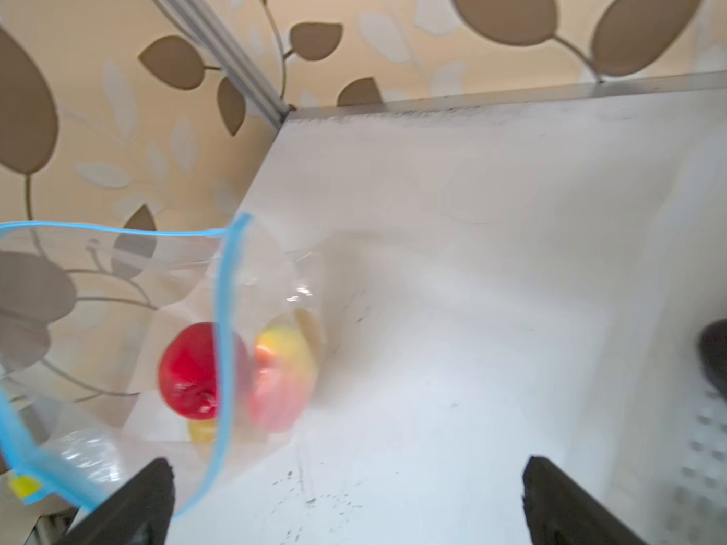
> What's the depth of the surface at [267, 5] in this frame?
0.480 metres
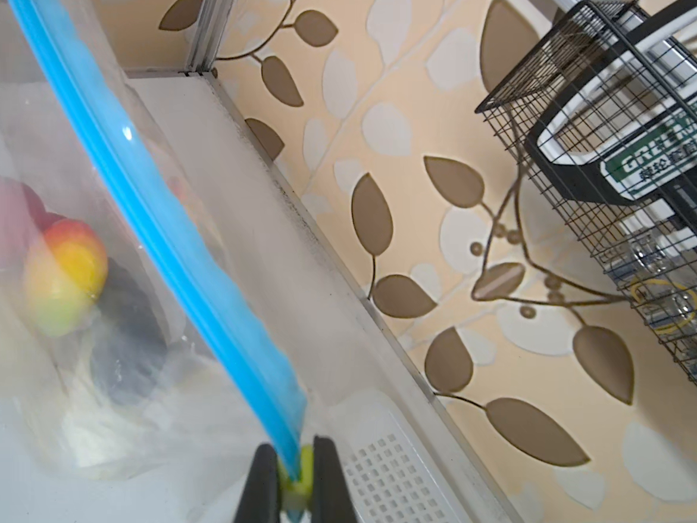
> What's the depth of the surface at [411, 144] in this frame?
0.535 metres
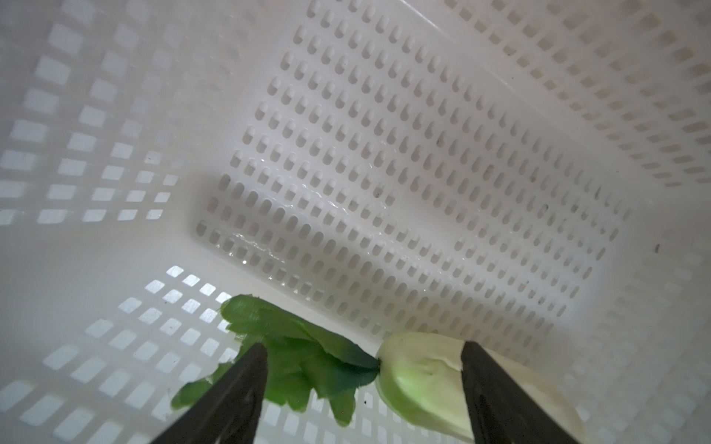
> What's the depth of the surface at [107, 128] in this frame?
0.104 metres
